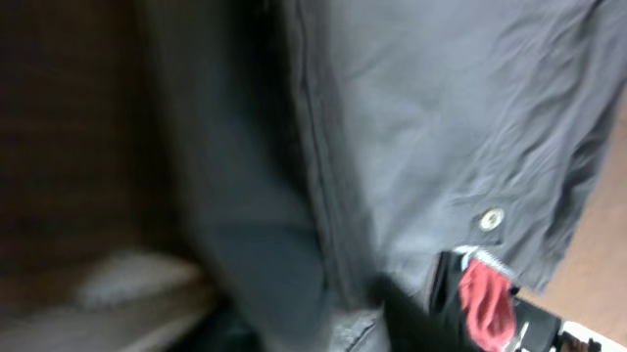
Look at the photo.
What is the distance between the camera and the surface at column 5, row 249, in millimeters? Return JSON. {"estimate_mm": 56}
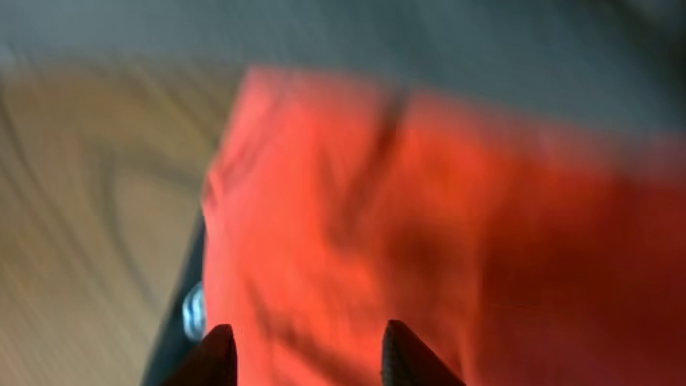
What is the distance between the camera and the surface at column 27, row 84, in millimeters? Return JSON. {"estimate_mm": 220}
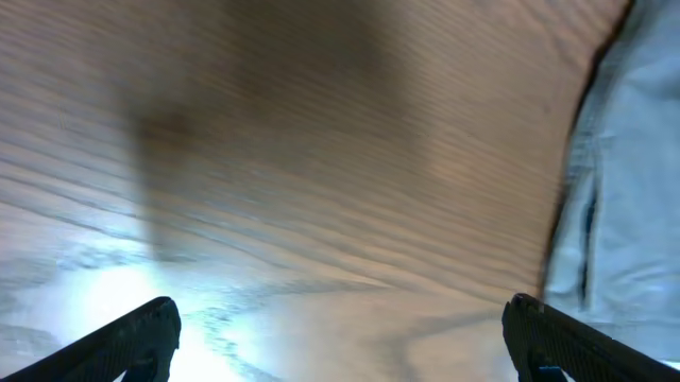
What is the distance between the camera and the surface at column 528, row 346, in millimeters? Return JSON. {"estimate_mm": 83}
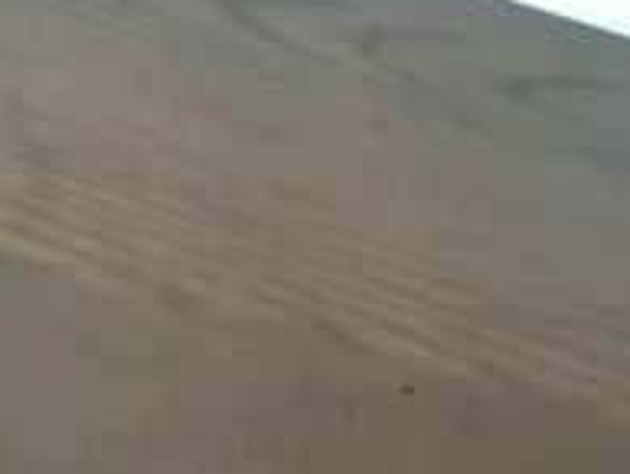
What is the distance between the camera and the surface at column 138, row 240, in millimeters? Return JSON. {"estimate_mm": 515}
